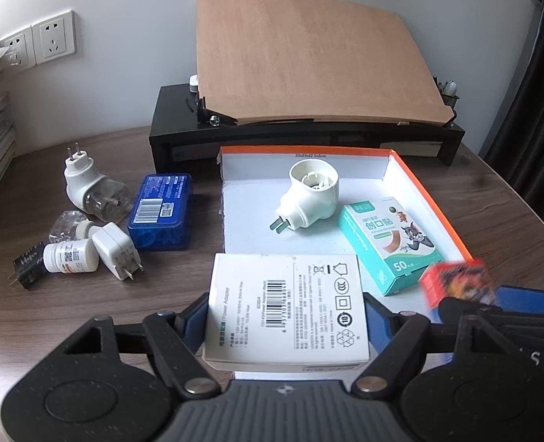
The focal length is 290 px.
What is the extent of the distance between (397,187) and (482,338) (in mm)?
317

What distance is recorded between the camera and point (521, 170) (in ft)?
2.060

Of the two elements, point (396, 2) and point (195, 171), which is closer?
point (195, 171)

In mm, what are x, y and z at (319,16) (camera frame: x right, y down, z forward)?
(73, -338, 389)

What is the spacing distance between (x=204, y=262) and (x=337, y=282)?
0.172 meters

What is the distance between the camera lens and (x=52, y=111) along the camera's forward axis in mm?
408

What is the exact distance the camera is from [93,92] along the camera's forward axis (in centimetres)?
42.0

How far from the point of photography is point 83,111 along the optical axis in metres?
0.434

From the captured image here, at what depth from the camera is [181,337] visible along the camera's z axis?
98 mm

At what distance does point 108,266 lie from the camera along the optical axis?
0.245m

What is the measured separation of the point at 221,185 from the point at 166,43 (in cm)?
28.7

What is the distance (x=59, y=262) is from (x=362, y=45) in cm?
50.6

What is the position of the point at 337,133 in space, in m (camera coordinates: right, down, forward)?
(0.093, -0.126, 0.397)

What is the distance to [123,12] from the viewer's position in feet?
1.127

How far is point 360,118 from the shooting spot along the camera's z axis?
34.4 centimetres

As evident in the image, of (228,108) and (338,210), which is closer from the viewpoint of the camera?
(228,108)

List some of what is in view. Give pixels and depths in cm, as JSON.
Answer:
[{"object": "white power adapter box", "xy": [286, 309], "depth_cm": 12.8}, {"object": "wooden board", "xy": [308, 63], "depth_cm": 36.0}, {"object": "white charger", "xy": [118, 251], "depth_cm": 23.1}, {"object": "orange-rimmed white tray", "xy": [406, 184], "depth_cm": 34.0}, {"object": "vial", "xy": [93, 192], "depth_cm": 29.2}, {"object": "blue tin", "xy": [161, 212], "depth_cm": 27.8}]
